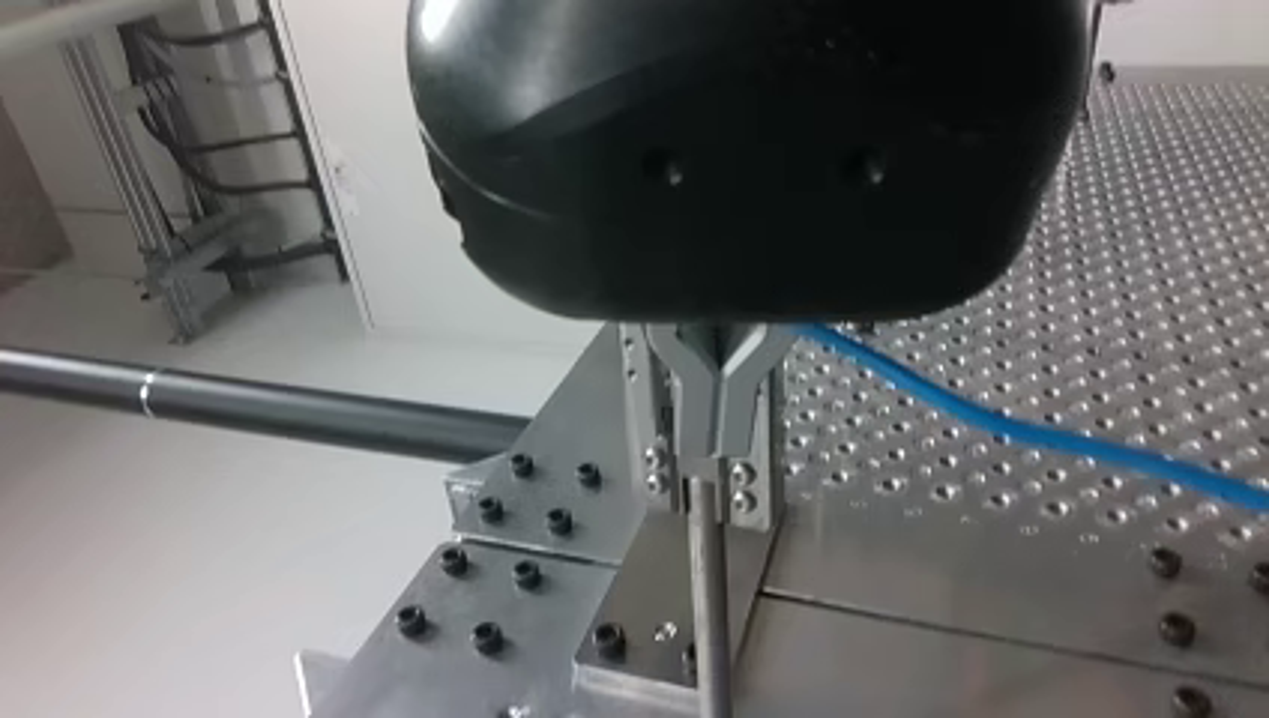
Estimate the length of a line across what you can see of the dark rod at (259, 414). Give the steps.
True size ≈ 2.7 cm
Endpoints: (257, 432), (263, 385)
Size in the image = √((263 − 257)² + (432 − 385)²) = 47 px
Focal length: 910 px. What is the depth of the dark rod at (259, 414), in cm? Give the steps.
Depth = focal length × true size ÷ size in the image = 910 × 2.7 ÷ 47 = 52.3 cm
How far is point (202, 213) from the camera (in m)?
2.090
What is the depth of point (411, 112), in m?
1.633
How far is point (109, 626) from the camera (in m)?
1.318
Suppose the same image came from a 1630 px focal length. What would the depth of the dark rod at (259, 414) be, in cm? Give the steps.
Depth = focal length × true size ÷ size in the image = 1630 × 2.7 ÷ 47 = 93.6 cm
